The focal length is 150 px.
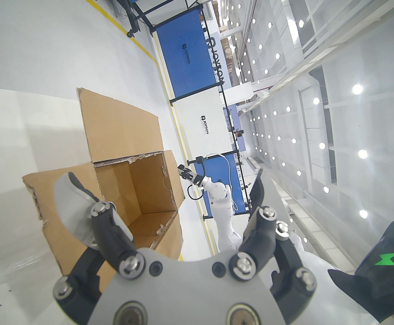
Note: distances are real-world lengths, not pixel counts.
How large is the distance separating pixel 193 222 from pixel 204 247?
757 mm

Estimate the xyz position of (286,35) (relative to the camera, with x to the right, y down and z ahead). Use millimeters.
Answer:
(3029, -3991, 4194)

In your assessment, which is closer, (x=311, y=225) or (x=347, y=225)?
(x=347, y=225)

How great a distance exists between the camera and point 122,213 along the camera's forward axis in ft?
1.572

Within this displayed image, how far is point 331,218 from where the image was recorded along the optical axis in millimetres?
4434

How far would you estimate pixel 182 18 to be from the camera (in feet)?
8.728

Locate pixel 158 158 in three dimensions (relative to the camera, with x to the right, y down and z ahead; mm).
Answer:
(-107, -22, 525)

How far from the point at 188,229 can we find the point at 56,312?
2610 mm

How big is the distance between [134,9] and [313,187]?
708.6 cm

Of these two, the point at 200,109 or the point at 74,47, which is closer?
the point at 74,47

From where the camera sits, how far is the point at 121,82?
1.630 metres

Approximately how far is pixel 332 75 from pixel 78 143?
19.382 feet

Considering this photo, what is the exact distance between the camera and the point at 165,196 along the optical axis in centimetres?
54.4

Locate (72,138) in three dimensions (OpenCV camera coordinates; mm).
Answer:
(-296, -68, 366)

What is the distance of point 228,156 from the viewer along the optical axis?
3.140m

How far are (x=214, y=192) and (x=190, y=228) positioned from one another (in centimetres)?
232.4

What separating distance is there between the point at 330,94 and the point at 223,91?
3571 mm

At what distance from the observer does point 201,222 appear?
3.512 meters

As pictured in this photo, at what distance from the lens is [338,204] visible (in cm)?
429.9

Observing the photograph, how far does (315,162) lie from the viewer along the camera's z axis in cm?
496.4

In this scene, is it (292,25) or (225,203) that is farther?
(292,25)

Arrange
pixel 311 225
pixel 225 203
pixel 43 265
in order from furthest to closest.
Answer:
pixel 311 225 > pixel 225 203 > pixel 43 265

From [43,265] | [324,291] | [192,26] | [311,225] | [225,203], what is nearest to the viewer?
[43,265]
